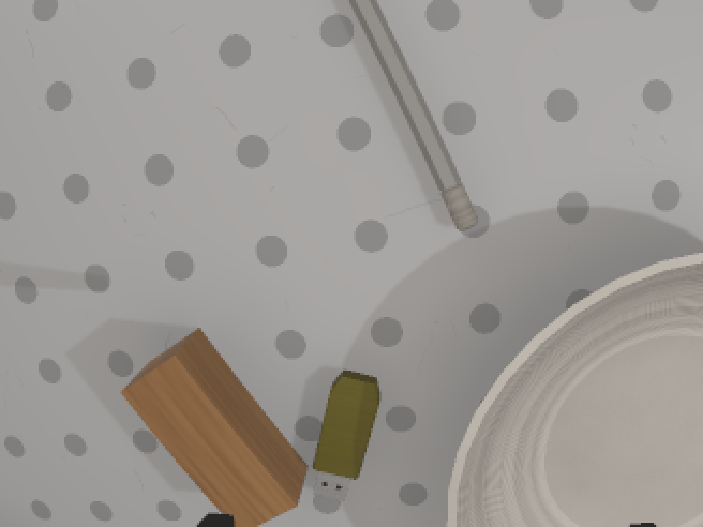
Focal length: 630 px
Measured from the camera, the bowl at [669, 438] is 21 centimeters away.
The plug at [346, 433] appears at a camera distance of 21 centimeters.
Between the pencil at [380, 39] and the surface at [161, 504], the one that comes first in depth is the pencil at [380, 39].
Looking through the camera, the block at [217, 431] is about 20 centimeters away.
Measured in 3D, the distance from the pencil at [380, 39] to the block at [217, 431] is 13 centimeters.
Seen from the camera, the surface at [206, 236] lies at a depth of 21 centimeters.
